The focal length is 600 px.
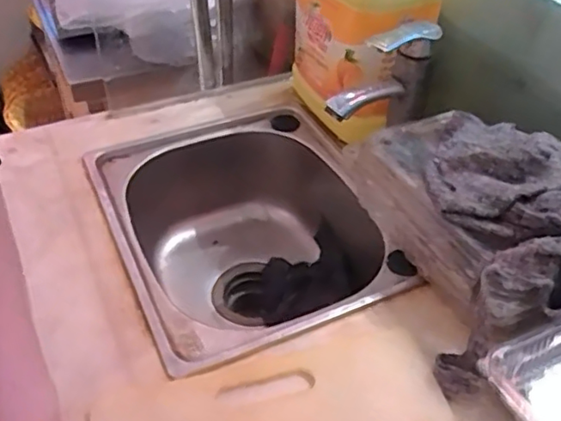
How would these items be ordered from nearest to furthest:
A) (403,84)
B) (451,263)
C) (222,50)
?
(451,263) < (403,84) < (222,50)

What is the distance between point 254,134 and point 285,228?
5.76 inches

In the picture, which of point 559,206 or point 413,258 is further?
point 413,258

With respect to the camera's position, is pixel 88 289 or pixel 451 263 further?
pixel 88 289

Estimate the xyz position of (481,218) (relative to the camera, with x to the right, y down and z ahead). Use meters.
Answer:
(0.183, 0.007, 0.544)

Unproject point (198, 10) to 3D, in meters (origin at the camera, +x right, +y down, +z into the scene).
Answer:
(-0.115, -0.280, 0.848)

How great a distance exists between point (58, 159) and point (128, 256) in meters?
0.212

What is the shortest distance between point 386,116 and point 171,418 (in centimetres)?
44.4

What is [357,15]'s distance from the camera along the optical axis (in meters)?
0.691

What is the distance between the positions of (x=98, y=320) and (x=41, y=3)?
2.490ft

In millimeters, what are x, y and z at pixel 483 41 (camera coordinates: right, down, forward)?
(238, -198, 700)

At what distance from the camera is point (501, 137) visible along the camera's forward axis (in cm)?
61.8

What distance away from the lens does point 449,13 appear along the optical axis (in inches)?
28.94

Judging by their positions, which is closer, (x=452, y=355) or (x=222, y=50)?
(x=452, y=355)

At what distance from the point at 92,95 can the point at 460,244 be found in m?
0.622

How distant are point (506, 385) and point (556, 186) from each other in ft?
0.613

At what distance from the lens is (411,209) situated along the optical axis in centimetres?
58.9

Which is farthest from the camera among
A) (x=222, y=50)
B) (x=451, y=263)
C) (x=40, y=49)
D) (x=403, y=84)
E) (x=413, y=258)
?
(x=40, y=49)

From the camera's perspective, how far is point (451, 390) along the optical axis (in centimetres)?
52.0

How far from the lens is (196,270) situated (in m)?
0.831

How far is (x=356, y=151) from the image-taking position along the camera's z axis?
66.5cm

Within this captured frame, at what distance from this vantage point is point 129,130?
84.4 cm

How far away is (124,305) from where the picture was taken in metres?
0.602
